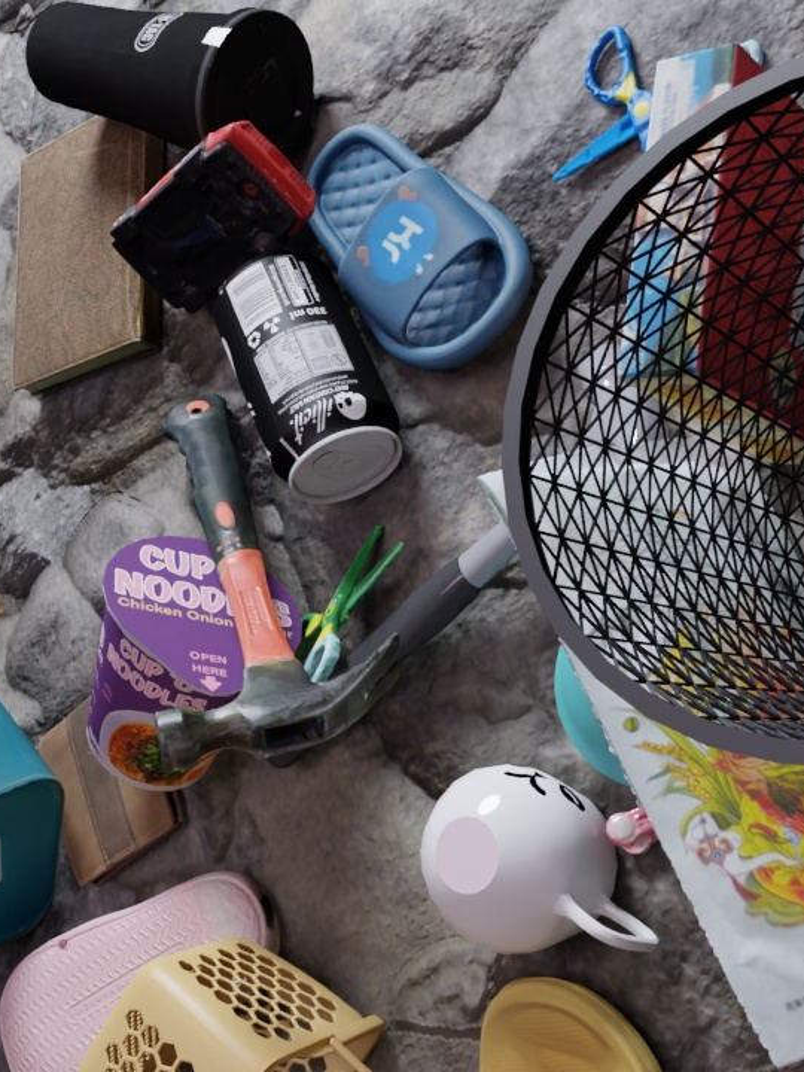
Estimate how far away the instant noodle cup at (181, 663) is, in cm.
83.0
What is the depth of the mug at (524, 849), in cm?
65.9
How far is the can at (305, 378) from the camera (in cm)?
83.2
